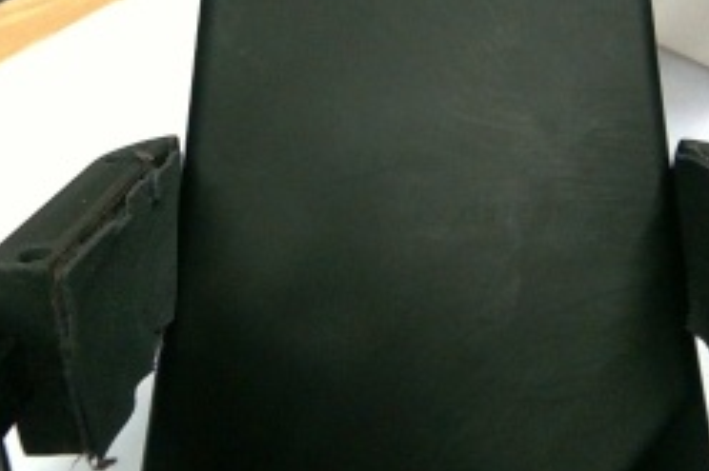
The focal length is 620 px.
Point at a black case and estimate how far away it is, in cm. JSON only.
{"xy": [430, 346], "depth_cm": 8.8}
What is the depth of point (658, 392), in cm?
8.5
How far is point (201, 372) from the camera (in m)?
0.089
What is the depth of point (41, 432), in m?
0.068
